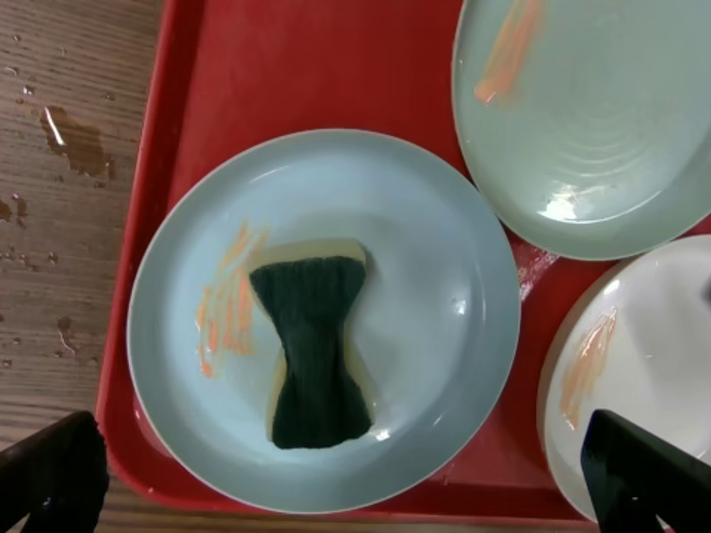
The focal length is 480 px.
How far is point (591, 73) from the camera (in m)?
0.246
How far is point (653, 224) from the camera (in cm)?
25.9
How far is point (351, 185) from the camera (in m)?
0.226
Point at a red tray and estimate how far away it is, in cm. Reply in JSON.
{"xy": [279, 67], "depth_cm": 21.3}
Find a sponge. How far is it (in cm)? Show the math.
Pixel: (305, 274)
Opposite edges: (305, 242), (312, 448)
Size in pixels = sqrt((312 - 305)^2 + (448 - 242)^2) = 206 px
Actual size: about 9.3 cm
Depth = focal length * actual size / size in pixels = 480 * 9.3 / 206 = 21.7 cm
